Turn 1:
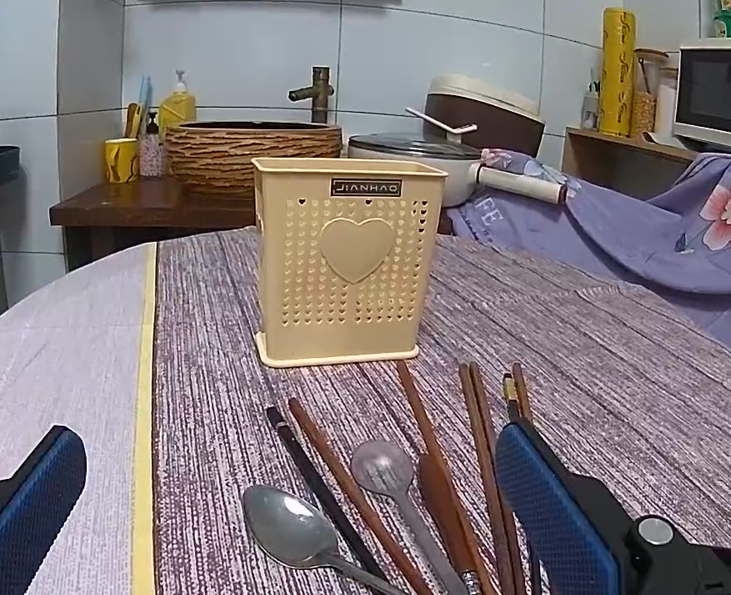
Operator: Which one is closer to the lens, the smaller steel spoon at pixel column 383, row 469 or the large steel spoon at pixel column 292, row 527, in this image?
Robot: The large steel spoon
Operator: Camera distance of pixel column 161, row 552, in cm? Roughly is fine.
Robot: Around 21 centimetres
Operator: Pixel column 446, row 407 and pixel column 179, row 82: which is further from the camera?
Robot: Pixel column 179, row 82
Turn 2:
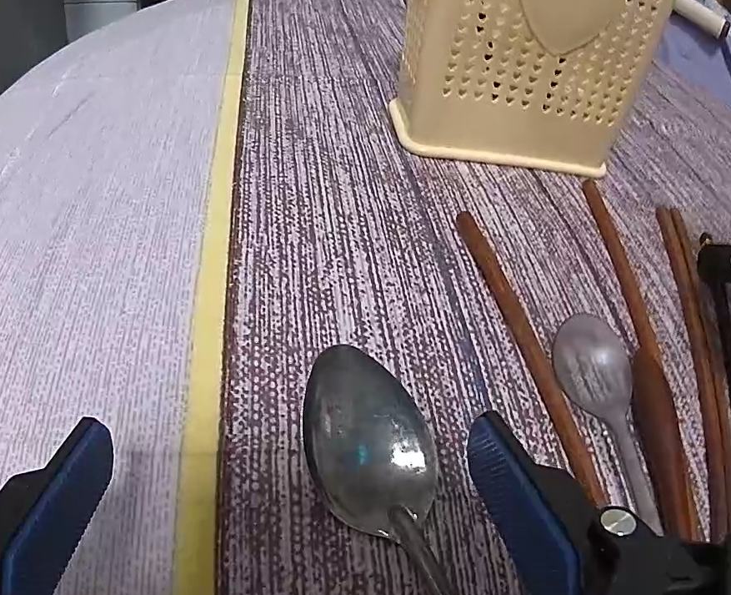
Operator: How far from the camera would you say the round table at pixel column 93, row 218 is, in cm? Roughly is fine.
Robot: Around 19 centimetres
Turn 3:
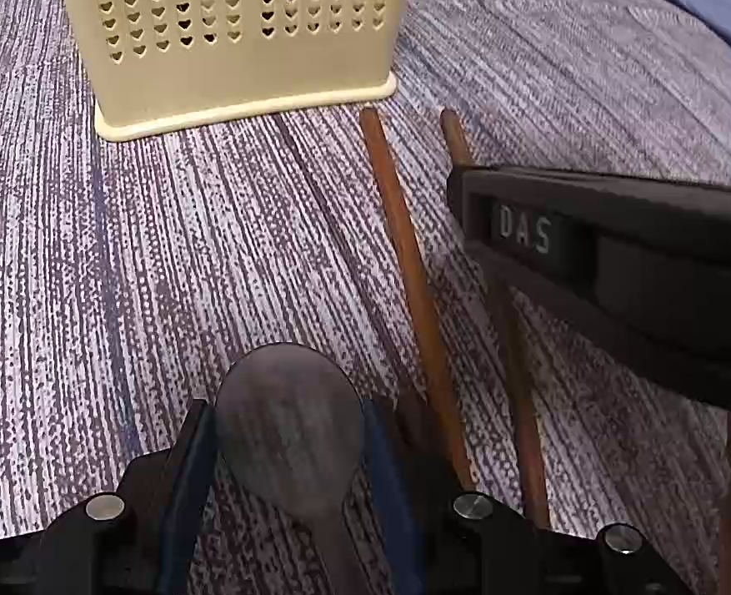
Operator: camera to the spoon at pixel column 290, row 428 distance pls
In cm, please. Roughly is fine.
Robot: Around 13 centimetres
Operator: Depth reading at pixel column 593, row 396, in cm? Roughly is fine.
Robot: Around 15 centimetres
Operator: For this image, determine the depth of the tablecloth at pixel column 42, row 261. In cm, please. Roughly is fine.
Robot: Around 15 centimetres
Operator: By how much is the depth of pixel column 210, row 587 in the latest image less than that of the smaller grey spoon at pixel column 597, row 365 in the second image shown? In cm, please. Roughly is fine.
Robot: 6 centimetres
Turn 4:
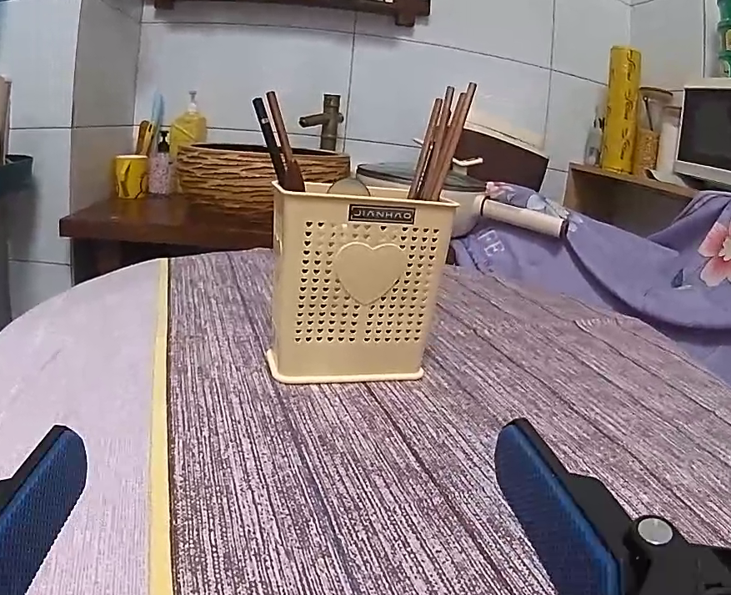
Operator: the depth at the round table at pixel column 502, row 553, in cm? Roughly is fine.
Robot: Around 25 centimetres
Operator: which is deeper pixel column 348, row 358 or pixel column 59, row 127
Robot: Pixel column 59, row 127
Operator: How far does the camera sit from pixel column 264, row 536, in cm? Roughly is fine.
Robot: Around 24 centimetres
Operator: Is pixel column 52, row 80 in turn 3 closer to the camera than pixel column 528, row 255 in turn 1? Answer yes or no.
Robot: Yes
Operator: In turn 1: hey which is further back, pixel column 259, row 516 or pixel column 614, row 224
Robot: Pixel column 614, row 224
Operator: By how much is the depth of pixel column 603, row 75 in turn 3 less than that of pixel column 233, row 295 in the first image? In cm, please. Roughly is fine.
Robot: 26 centimetres
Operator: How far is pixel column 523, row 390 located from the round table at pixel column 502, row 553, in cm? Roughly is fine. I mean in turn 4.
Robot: Around 21 centimetres
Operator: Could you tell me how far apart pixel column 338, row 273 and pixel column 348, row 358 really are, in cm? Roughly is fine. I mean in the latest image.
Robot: Around 8 centimetres
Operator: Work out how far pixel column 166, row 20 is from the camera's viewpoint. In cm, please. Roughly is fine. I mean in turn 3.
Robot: Around 15 centimetres
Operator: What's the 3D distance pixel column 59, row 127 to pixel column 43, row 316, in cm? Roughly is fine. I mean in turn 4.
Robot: Around 64 centimetres
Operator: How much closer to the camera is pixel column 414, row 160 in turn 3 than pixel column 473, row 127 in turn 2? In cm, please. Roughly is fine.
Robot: 6 centimetres
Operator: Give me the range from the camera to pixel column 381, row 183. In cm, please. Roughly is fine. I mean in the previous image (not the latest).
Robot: Around 18 centimetres
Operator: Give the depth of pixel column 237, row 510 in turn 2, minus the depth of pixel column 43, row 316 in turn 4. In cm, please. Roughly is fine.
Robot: -31 centimetres
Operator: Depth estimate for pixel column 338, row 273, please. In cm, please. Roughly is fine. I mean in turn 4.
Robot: Around 39 centimetres
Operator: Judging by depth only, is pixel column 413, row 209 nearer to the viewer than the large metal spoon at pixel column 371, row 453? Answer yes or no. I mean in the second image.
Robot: No
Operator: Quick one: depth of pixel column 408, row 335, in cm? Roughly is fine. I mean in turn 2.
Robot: Around 18 centimetres
